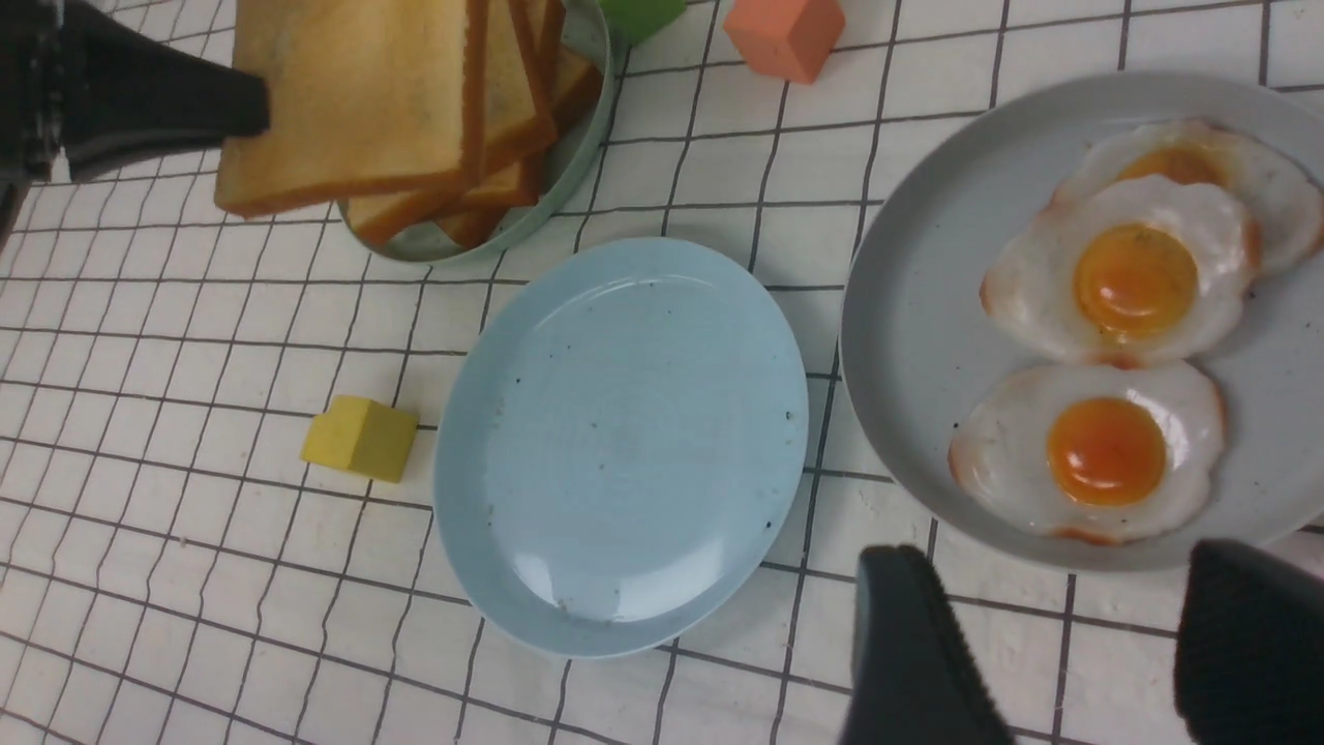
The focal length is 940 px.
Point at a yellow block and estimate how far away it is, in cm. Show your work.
Location: (360, 436)
Edges: (311, 424), (410, 448)
Size in the image = sqrt((410 - 311)**2 + (448 - 424)**2) = 102 px
Physical size ~ 5.0 cm
Depth = focal length * physical size / size in the image = 940 * 5.0 / 102 = 46.1 cm
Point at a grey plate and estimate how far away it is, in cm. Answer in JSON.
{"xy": [926, 353], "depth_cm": 37.2}
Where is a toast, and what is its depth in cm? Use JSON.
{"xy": [369, 136], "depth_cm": 37.0}
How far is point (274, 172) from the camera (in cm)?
38.7
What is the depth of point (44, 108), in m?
0.320
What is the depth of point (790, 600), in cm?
36.8
